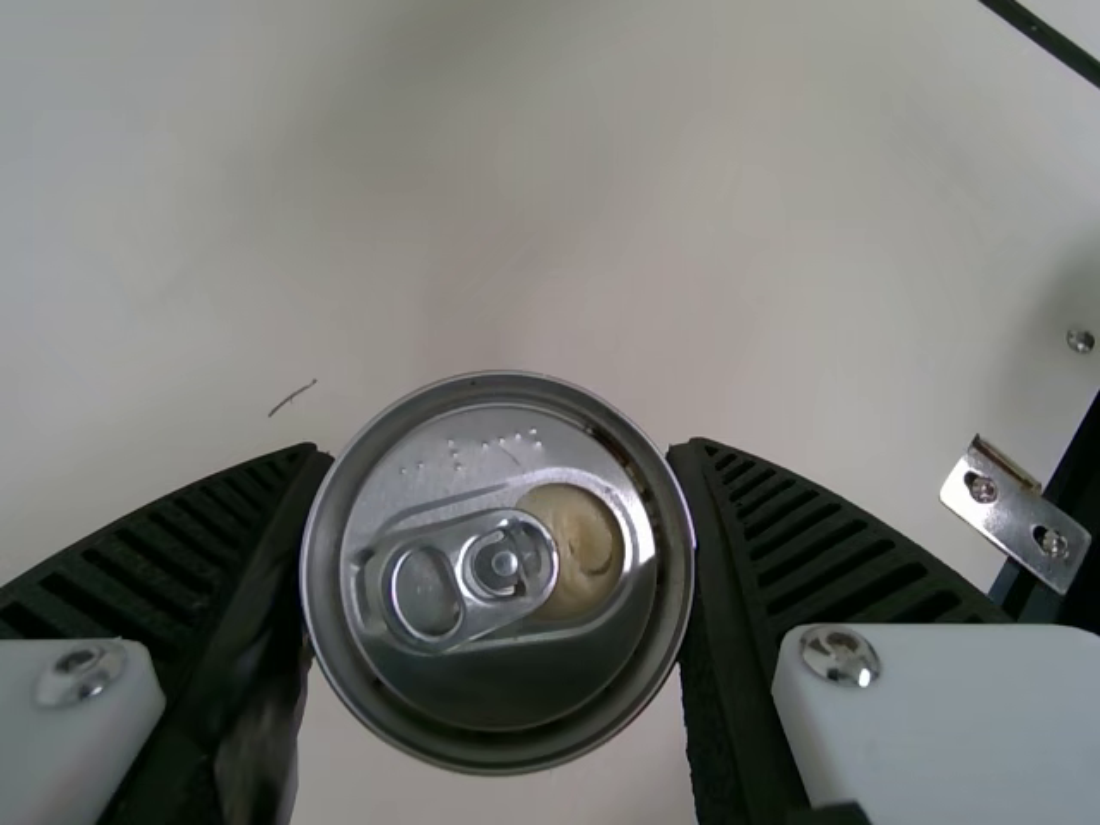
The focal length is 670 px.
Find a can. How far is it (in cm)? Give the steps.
Pixel: (499, 542)
Opposite edges: (497, 373), (497, 774)
Span in pixels = 774 - 373 = 401 px
Physical span ≈ 5.9 cm
Distance from the camera = focal length · physical span / span in pixels = 670 · 5.9 / 401 = 9.9 cm
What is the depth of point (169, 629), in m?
0.078
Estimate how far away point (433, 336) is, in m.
0.278
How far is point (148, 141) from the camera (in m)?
0.278
